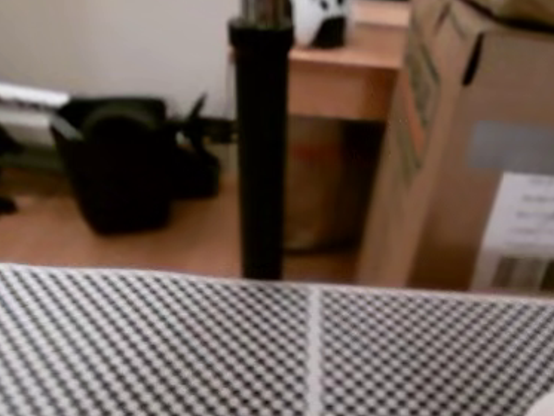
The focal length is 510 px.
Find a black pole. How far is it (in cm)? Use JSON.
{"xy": [262, 34], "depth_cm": 29.0}
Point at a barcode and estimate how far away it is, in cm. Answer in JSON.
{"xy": [519, 272], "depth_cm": 55.8}
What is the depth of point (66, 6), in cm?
99.6
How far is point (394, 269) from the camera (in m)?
0.630
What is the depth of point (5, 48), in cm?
104.5
